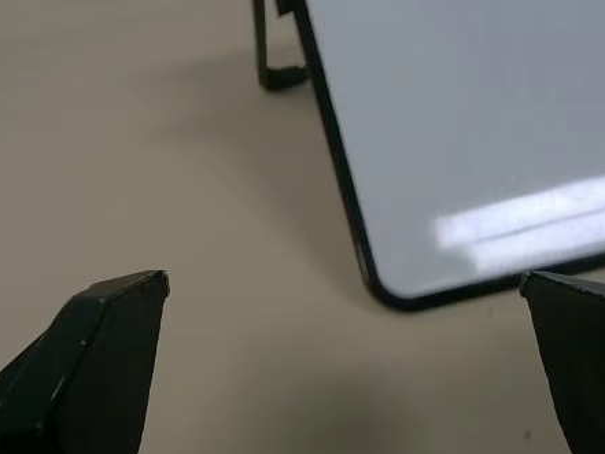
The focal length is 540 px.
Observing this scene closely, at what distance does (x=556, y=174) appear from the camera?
0.171m

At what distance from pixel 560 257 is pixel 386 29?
0.308ft

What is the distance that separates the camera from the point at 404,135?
0.175m

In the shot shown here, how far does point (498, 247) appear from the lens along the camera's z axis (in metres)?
0.164

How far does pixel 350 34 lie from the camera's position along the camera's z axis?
18.4 centimetres

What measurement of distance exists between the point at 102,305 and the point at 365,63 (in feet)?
0.440

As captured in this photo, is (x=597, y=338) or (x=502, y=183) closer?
(x=597, y=338)

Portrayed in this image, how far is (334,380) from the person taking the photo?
145 millimetres

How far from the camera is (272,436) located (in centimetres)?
13.0

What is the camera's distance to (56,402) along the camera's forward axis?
60 mm

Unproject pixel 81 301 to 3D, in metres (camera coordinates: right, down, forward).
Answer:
(-0.031, 0.011, 0.076)

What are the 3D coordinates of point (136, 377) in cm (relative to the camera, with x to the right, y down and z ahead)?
(-2.6, 2.4, 8.3)

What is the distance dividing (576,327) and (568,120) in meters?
0.114

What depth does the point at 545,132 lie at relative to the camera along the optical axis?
0.175 m

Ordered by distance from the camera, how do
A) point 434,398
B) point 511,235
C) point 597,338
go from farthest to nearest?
point 511,235, point 434,398, point 597,338

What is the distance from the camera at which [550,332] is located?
0.093m

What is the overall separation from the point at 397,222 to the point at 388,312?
0.090ft

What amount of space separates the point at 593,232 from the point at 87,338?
6.03 inches

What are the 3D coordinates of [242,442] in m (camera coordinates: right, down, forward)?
(-0.014, 0.052, 0.127)

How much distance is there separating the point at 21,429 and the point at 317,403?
0.091m

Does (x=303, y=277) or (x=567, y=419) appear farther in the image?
(x=303, y=277)

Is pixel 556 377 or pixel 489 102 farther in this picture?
pixel 489 102

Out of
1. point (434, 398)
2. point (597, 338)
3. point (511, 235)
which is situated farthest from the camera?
point (511, 235)
